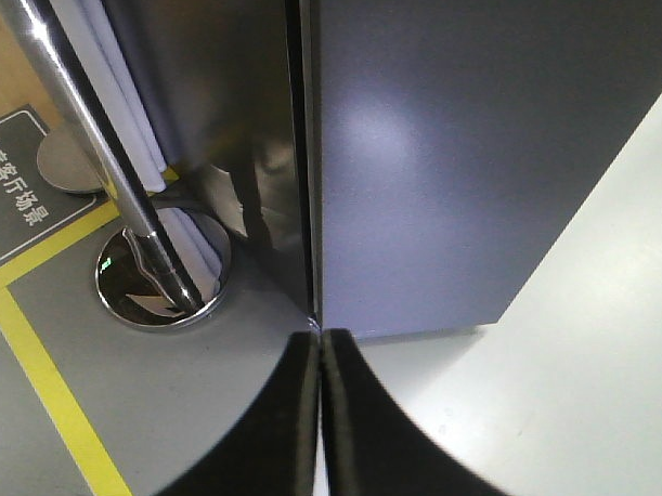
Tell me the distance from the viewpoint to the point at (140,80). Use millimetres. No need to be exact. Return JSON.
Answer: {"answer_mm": 1050}
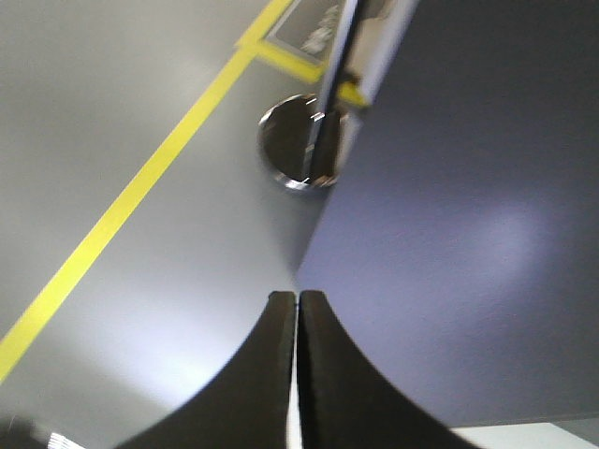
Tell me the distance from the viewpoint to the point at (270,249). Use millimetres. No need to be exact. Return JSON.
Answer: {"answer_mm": 1156}
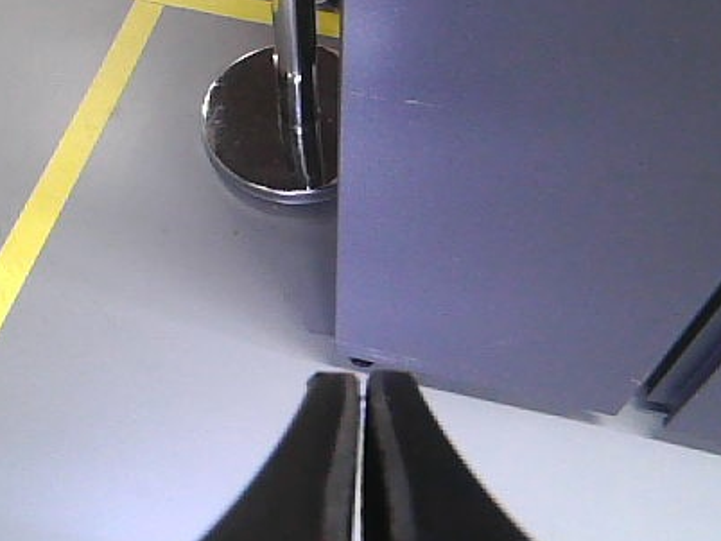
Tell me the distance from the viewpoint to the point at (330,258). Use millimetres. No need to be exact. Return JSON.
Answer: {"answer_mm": 1286}
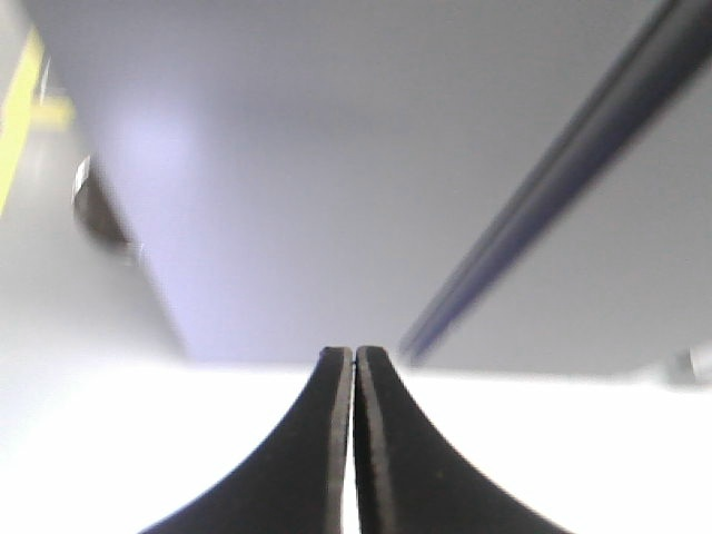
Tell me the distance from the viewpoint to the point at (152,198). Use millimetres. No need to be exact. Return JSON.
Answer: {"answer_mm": 537}
